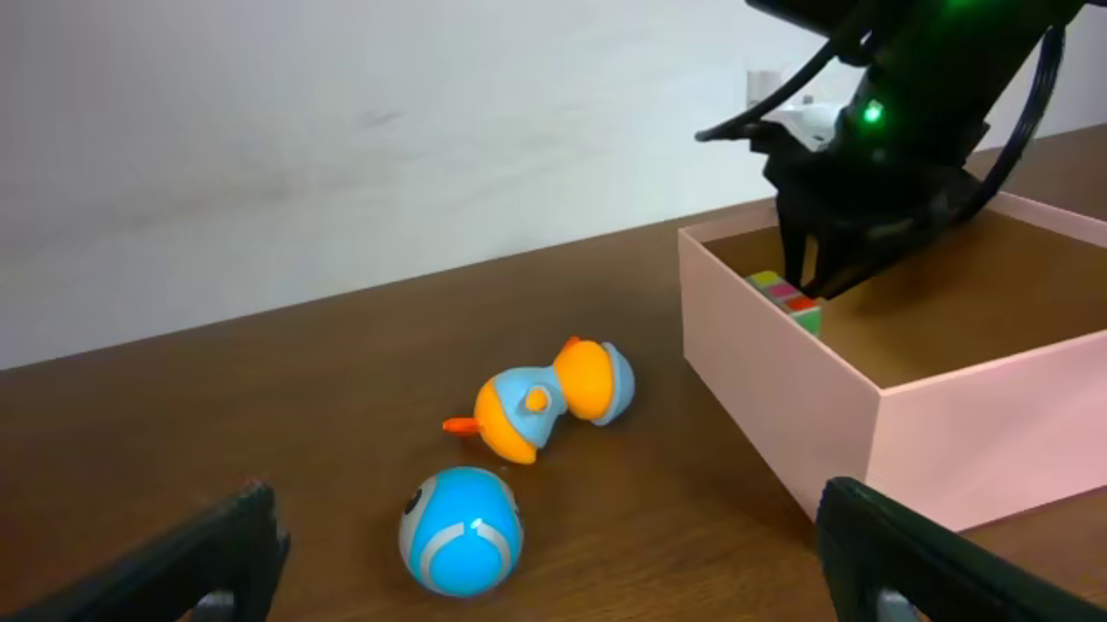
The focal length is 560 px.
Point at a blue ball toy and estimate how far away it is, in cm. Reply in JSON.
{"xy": [459, 524], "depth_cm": 24.9}
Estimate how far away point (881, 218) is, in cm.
27.8
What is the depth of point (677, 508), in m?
0.30
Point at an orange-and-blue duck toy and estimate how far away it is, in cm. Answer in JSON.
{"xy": [582, 387], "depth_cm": 34.7}
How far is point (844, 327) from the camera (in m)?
0.41
